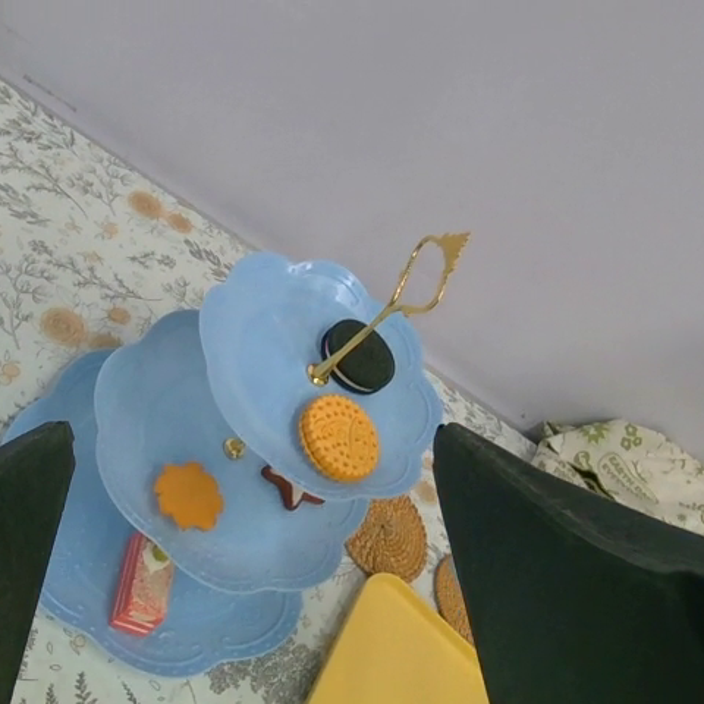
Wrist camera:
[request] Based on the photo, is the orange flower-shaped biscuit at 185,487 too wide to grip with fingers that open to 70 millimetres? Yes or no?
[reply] No
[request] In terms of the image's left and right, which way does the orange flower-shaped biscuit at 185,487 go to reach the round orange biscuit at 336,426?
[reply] right
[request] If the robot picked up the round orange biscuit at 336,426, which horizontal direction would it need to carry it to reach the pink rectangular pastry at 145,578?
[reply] left
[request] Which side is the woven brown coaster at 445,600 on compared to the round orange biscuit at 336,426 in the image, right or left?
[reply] right
